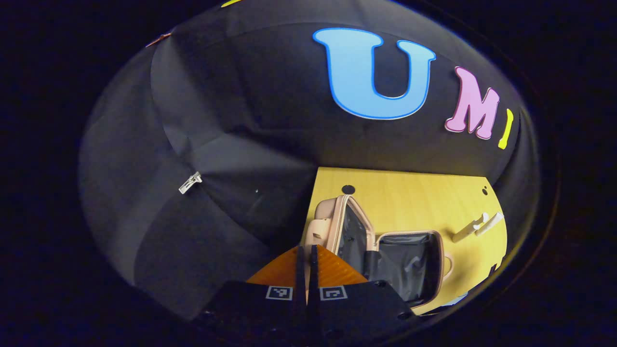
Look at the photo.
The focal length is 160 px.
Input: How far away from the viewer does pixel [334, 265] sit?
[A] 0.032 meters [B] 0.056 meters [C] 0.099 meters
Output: [C]
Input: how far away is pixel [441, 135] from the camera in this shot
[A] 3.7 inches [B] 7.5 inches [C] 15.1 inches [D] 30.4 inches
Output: [C]
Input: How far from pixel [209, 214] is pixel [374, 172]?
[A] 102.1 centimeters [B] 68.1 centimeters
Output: [B]
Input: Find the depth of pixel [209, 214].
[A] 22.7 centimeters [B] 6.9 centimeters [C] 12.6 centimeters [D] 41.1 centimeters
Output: [D]
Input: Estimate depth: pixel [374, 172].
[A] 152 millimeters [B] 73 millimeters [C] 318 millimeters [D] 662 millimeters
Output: [D]
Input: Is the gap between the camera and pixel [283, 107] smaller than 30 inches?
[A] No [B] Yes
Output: [B]
